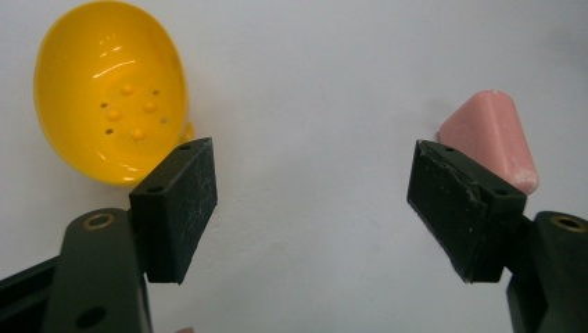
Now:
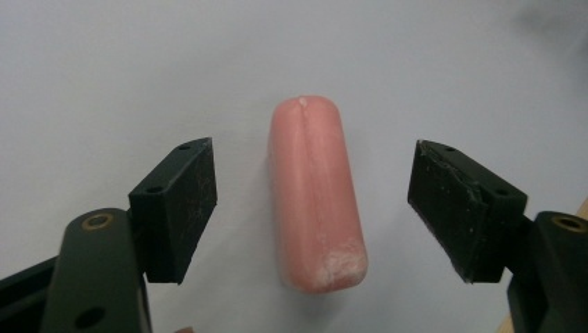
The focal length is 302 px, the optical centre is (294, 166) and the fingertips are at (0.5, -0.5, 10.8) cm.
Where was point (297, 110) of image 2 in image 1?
[490, 98]
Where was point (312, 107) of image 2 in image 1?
[498, 98]
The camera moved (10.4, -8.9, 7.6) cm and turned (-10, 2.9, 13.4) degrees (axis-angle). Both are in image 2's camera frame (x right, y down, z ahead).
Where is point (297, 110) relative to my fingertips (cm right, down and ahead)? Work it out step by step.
In image 1: (490, 98)
Lens distortion: small
With the camera's turn undone = (490, 98) rotated by (10, -2.9, -13.4) degrees = (454, -2)
Disparity in x = 454 - 297 = 157 px
Pixels from centre = 454 - 294 = 160 px
Depth = (focal length × move right - pixels from centre × move ahead) / disparity = (302 × 10.4 - 160 × 7.6) / 157 = (3140.8 - 1216) / 157 = 1924.8 / 157 = 12.3 cm
Right of the camera = (x - centre x) × depth / focal length = (297 - 294) × 12.3 / 302 = 0.1 cm
Down from the camera = (y - centre y) × depth / focal length = (110 - 166) × 12.3 / 302 = -2.3 cm
From the fingertips = (right, down, depth) - fingertips = (0.1, -2.3, 12.3) - (0.5, -0.5, 10.8) = (-0.4, -1.8, 1.5) cm
Would closing now pinch that exact spot? no
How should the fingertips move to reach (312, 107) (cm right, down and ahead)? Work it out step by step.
In image 1: (498, 98)
Lens distortion: small
With the camera's turn undone = (498, 98) rotated by (10, -2.9, -13.4) degrees = (462, -3)
Disparity in x = 462 - 312 = 150 px
Pixels from centre = 462 - 294 = 168 px
Depth = (focal length × move right - pixels from centre × move ahead) / disparity = (302 × 10.4 - 168 × 7.6) / 150 = (3140.8 - 1276.8) / 150 = 1864 / 150 = 12.4 cm
Right of the camera = (x - centre x) × depth / focal length = (312 - 294) × 12.4 / 302 = 0.7 cm
Down from the camera = (y - centre y) × depth / focal length = (107 - 166) × 12.4 / 302 = -2.4 cm
From the fingertips = (right, down, depth) - fingertips = (0.7, -2.4, 12.4) - (0.5, -0.5, 10.8) = (0.2, -1.9, 1.6) cm
Would closing now pinch that exact spot? no
